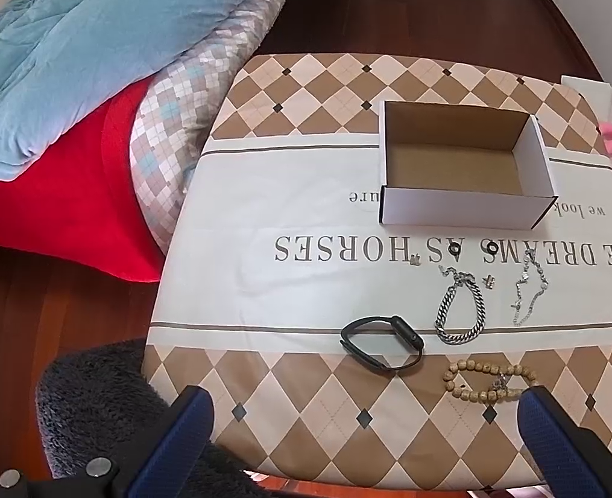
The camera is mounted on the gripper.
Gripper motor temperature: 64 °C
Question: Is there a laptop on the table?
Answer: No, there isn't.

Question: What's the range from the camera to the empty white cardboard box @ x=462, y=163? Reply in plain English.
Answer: In this image, the depth of the empty white cardboard box @ x=462, y=163 is roughly 417 mm.

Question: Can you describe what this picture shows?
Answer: A robot's gripper is over a table with a patterned cloth, where an open box sits near some bracelets and other small pieces of jewelry, with a bed beside it.

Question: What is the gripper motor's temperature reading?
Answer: 64 °C

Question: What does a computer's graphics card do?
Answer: It produces the images that are shown on the screen.

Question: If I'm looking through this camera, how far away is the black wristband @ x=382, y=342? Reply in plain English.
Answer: Relative to the camera, the black wristband @ x=382, y=342 sits at a depth of 345 mm.

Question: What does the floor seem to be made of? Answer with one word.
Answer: Wood

